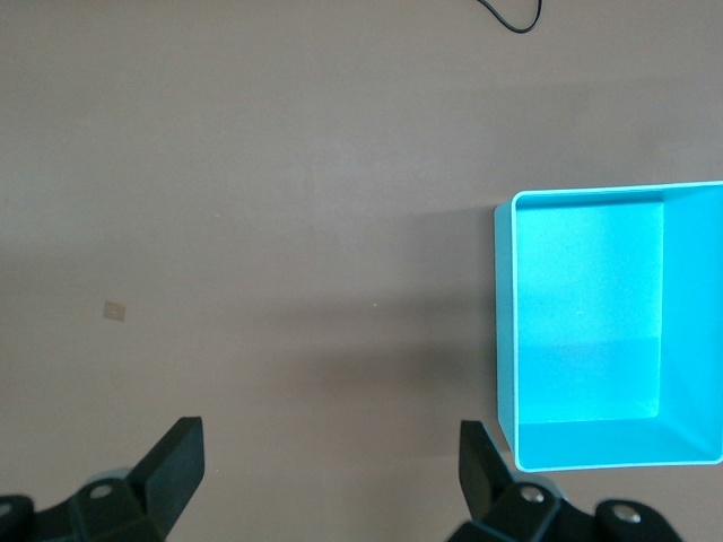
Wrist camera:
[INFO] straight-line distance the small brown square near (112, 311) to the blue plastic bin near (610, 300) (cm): 66.9
